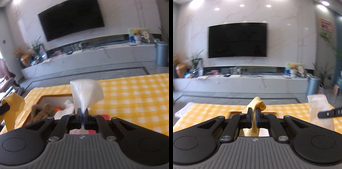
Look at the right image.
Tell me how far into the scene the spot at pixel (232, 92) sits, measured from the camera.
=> around 1.76 m
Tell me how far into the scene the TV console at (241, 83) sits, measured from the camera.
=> around 1.71 m
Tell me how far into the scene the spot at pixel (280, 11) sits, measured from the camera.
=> around 1.51 m
